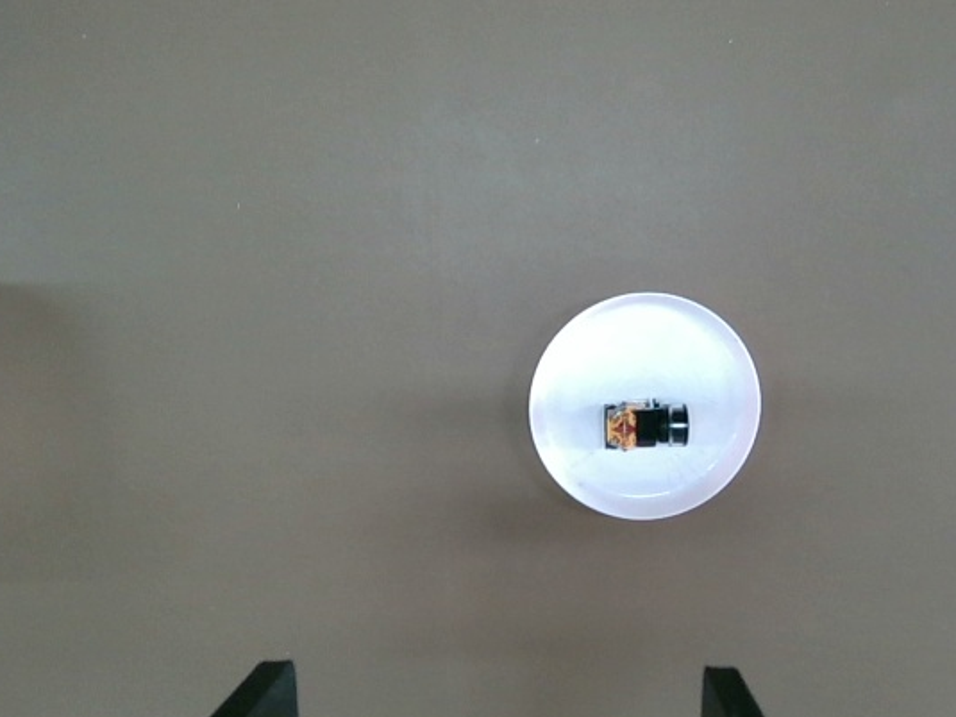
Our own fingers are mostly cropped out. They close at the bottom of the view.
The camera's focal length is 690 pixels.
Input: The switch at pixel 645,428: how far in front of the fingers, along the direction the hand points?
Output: Approx. 0.389 metres.
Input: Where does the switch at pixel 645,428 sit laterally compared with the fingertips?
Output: Looks like 0.089 metres right.
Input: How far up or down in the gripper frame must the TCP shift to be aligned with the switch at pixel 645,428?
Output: It's 0.018 metres up.
